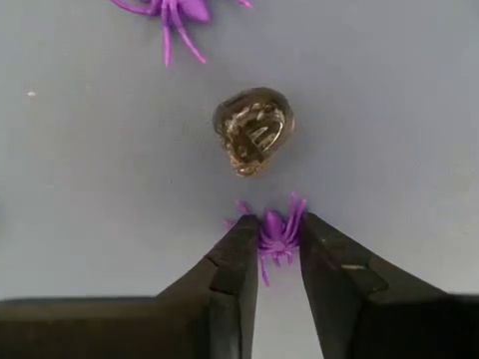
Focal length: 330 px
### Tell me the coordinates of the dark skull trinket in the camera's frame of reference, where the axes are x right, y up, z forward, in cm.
(0.3, 1.3, 8.4)

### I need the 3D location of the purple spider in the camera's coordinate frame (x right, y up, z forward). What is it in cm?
(1.0, -1.3, 10.0)

